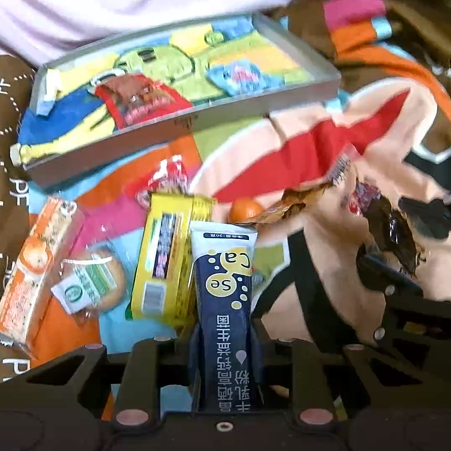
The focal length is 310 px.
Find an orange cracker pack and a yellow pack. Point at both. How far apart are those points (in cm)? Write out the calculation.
Orange cracker pack: at (52, 237), depth: about 22.7 cm
Yellow pack: at (163, 290), depth: about 23.2 cm
Difference across the image: about 10.2 cm
Depth difference = 23.2 - 22.7 = 0.5 cm
Straight-line distance = sqrt(difference across the image^2 + depth difference^2) = sqrt(10.2^2 + 0.5^2) = 10.2 cm
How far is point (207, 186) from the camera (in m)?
0.28
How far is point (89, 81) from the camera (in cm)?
36.6
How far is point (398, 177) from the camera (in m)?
0.26
